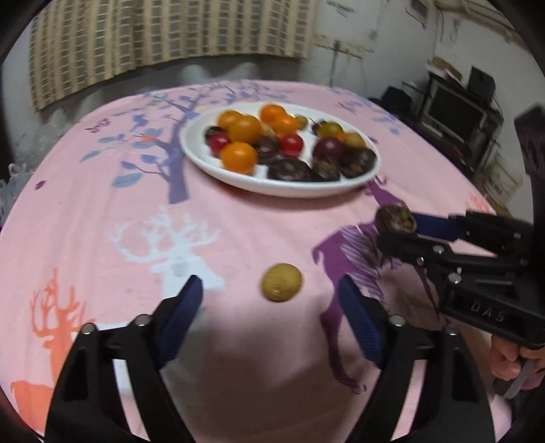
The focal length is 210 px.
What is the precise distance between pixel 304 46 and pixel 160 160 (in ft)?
2.972

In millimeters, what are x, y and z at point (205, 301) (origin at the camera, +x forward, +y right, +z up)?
(134, -44, -53)

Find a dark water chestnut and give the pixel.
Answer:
[396,219]

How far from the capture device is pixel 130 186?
0.662ft

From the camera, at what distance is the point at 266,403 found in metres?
0.091

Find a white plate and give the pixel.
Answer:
[201,153]

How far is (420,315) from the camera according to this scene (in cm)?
13.3

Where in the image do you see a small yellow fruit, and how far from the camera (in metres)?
(282, 282), 0.129 metres

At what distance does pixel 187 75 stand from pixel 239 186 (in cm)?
94.8

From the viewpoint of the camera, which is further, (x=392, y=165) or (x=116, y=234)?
(x=392, y=165)

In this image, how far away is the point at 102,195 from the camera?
18.5 cm

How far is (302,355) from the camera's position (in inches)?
4.53

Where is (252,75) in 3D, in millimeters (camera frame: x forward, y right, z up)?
(857, -86, 747)

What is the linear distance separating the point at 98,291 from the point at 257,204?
163mm

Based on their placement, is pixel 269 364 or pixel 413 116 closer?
pixel 269 364

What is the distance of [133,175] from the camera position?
0.216m

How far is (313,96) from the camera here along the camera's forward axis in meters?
0.498

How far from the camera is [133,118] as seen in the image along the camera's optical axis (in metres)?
0.325

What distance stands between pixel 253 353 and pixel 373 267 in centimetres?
11.9

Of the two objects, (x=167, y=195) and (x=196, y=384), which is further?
(x=167, y=195)
